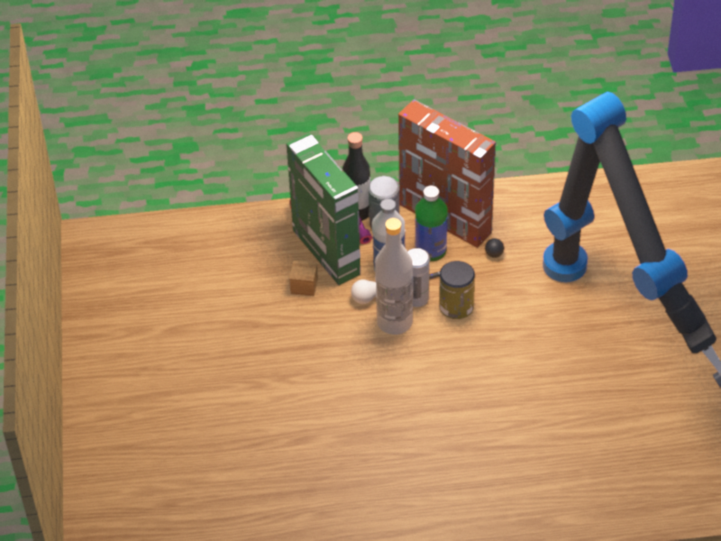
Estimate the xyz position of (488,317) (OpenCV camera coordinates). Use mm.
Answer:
(268, 99, 4010)

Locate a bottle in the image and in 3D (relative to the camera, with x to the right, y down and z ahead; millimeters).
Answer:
(358,172), at (-5, -208, 4084)

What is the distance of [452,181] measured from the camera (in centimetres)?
403.7

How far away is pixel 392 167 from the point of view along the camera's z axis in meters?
5.58

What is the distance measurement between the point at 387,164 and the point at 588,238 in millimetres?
1522

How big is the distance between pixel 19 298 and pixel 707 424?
139.1cm

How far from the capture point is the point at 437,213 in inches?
158.00

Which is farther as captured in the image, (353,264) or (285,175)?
(285,175)

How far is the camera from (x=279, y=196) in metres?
5.52

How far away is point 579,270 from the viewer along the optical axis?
4.05 meters

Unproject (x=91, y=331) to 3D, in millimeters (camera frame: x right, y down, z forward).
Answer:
(-563, 127, 4012)

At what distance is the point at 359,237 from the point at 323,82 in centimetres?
189.1

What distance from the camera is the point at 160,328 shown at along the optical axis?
157.97 inches

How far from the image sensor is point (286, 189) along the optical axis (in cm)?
553.6

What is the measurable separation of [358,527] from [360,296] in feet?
1.80

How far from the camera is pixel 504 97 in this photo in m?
5.76

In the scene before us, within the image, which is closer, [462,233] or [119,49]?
[462,233]

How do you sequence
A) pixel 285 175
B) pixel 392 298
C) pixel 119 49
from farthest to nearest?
1. pixel 119 49
2. pixel 285 175
3. pixel 392 298
